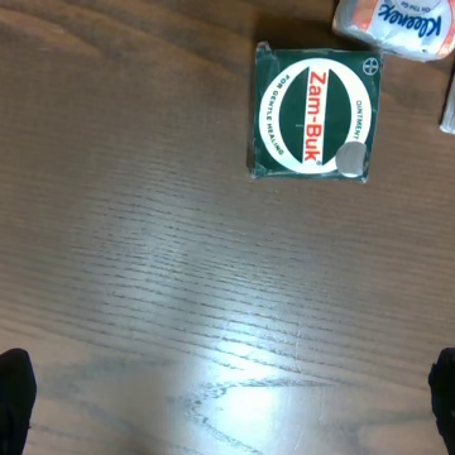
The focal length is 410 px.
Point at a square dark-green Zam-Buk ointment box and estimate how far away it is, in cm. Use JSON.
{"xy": [316, 101], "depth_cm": 20.0}
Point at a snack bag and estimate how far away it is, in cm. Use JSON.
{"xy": [411, 27], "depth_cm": 18.6}
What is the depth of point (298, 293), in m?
0.25
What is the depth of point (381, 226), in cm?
24.1
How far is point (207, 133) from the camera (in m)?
0.23
